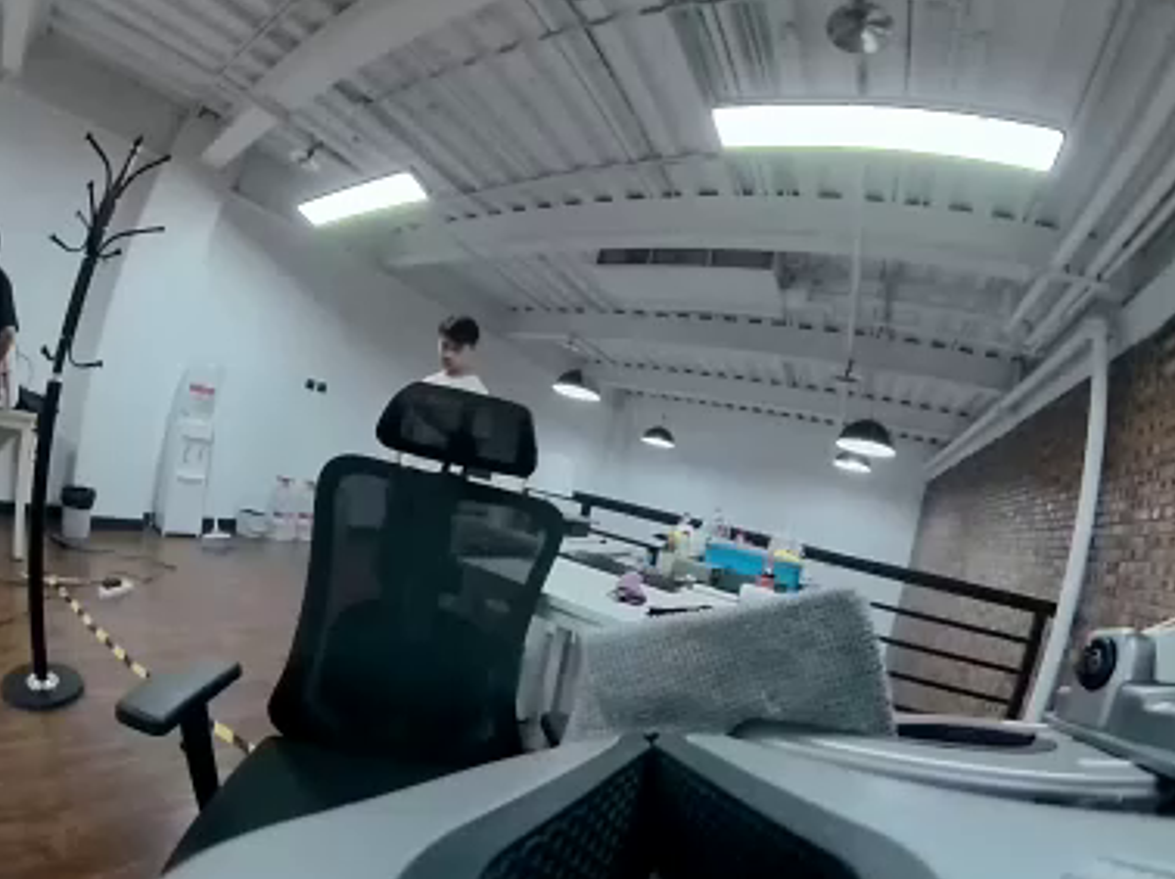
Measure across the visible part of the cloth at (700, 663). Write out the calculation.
Physical size ≈ 8.6 cm
Edges: (582, 663), (881, 663)
Size in the image = 881 - 582 = 299 px
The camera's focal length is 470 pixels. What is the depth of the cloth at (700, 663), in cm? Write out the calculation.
Distance = focal length × physical size / size in the image = 470 × 8.6 / 299 = 13.5 cm
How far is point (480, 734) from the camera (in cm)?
83.5
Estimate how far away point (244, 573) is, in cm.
245.4
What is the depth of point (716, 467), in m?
5.407
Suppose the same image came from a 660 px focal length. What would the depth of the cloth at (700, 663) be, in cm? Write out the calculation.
Distance = focal length × physical size / size in the image = 660 × 8.6 / 299 = 19.0 cm
